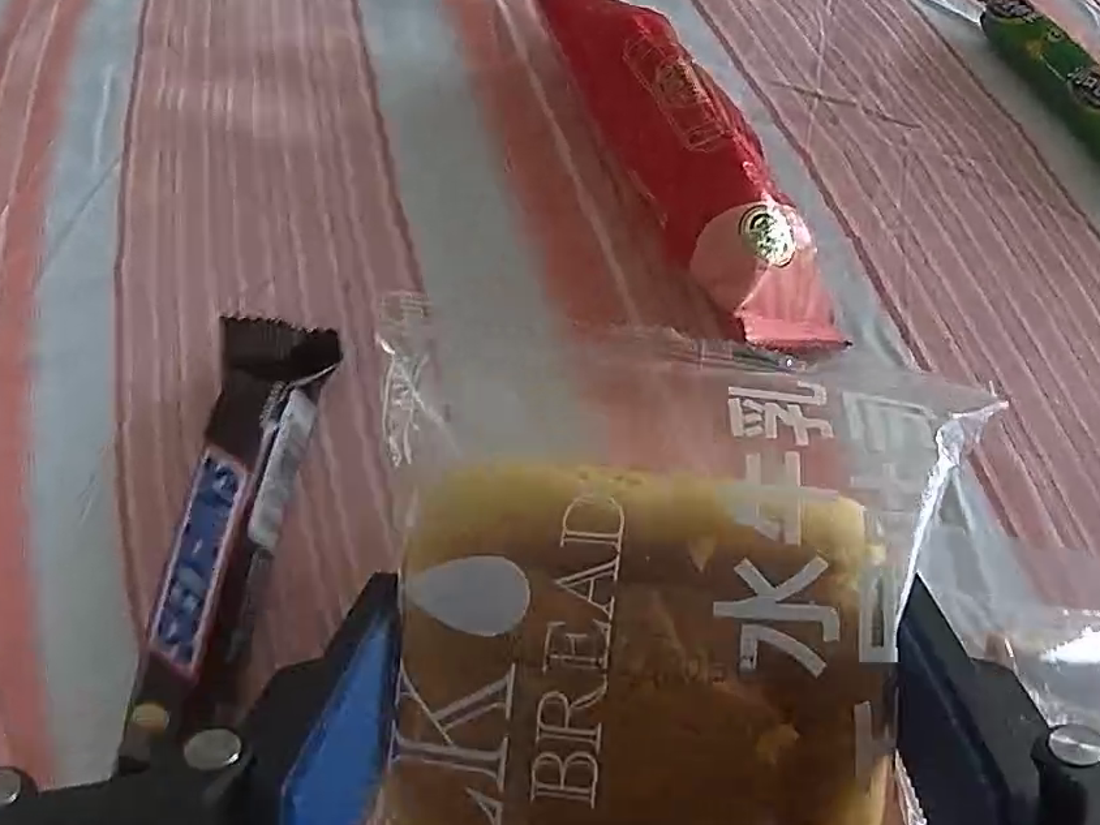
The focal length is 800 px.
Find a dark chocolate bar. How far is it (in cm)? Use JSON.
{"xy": [263, 409], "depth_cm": 14.1}
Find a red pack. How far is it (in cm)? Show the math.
Position in the image: (677, 133)
Edge pixels: (632, 182), (745, 120)
Size in the image = √((745 - 632)² + (182 - 120)²) = 129 px
Actual size ≈ 2.9 cm
Distance from the camera = focal length × actual size / size in the image = 800 × 2.9 / 129 = 18.0 cm
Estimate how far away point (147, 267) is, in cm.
17.2
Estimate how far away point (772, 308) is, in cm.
15.5
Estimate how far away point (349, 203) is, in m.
0.184
